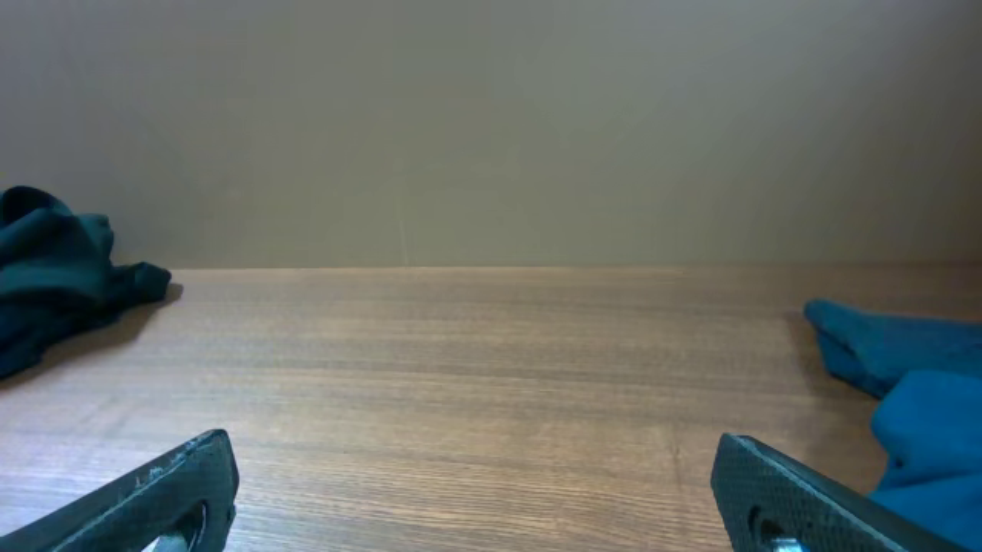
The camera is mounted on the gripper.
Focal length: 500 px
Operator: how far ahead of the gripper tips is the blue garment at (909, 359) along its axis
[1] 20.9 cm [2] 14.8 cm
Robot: [1]
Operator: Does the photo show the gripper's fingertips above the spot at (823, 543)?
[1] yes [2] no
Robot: [1]
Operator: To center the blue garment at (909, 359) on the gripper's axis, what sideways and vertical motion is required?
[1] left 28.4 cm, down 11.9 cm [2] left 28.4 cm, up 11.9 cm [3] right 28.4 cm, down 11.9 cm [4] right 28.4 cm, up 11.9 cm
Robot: [3]
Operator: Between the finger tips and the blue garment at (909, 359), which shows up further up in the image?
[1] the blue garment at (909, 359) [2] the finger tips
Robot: [1]
